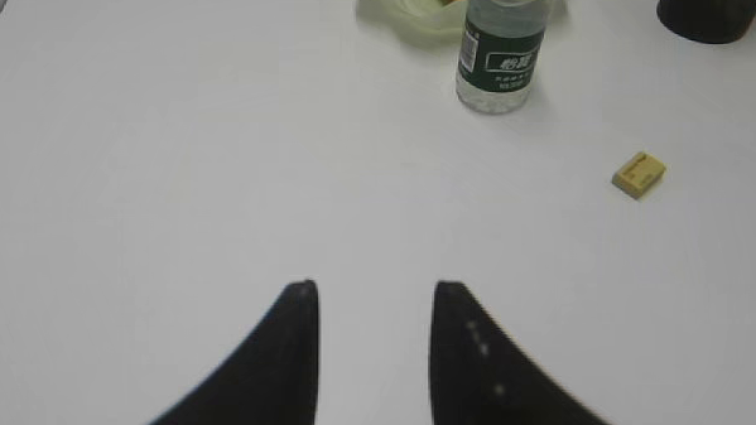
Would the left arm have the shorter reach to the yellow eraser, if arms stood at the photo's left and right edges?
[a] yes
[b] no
b
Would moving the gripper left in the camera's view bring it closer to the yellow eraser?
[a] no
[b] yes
a
